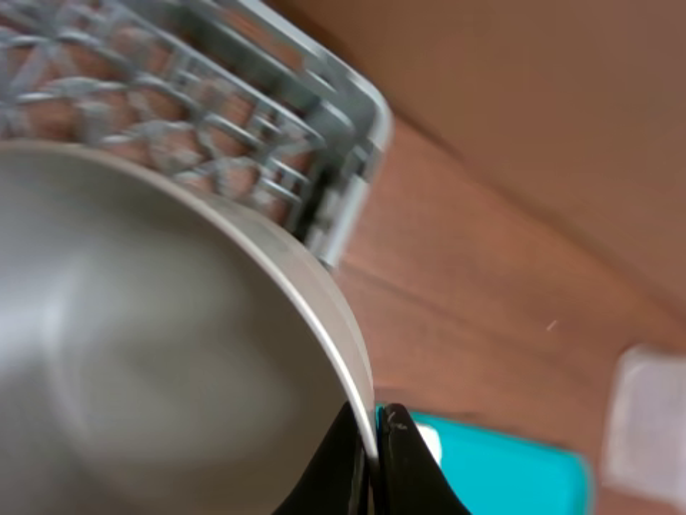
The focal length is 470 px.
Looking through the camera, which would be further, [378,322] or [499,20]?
[378,322]

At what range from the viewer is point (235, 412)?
0.13 meters

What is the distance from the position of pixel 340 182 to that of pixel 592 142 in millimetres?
238

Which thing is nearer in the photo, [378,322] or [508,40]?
[508,40]

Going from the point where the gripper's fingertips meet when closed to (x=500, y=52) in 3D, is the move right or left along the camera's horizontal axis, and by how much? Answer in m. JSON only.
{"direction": "right", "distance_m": 0.114}

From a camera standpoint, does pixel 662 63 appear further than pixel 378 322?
No

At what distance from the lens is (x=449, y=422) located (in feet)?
1.53

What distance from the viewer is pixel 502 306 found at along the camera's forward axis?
53.3cm

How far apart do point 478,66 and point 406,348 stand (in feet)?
0.88

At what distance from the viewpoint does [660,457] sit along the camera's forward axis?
0.66 metres

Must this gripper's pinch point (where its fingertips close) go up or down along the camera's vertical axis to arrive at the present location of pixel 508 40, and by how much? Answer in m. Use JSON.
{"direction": "up", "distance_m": 0.192}

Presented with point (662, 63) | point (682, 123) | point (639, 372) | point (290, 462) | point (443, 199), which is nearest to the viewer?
point (290, 462)

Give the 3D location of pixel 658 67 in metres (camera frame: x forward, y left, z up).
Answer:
(0.299, -0.214, 0.129)

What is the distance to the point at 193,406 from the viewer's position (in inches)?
5.35

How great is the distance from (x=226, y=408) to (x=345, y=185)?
228 mm

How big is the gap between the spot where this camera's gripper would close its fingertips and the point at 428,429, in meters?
0.38

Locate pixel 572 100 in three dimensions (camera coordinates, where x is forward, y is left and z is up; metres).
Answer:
(0.363, -0.186, 0.127)

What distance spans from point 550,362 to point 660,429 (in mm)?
271

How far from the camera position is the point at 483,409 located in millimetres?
509

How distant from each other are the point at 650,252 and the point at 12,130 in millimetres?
658

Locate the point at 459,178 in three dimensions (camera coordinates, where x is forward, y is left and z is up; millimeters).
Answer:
(516, -132, 89)

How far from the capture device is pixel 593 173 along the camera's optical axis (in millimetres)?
447

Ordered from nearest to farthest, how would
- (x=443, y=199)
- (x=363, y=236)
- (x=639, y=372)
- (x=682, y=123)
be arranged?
(x=682, y=123) < (x=363, y=236) < (x=443, y=199) < (x=639, y=372)

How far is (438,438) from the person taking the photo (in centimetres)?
45.9

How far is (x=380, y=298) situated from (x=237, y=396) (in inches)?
13.04

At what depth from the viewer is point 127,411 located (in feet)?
0.45

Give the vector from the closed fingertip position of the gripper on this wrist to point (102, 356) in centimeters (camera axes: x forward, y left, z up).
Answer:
(4.2, 7.4, 0.6)
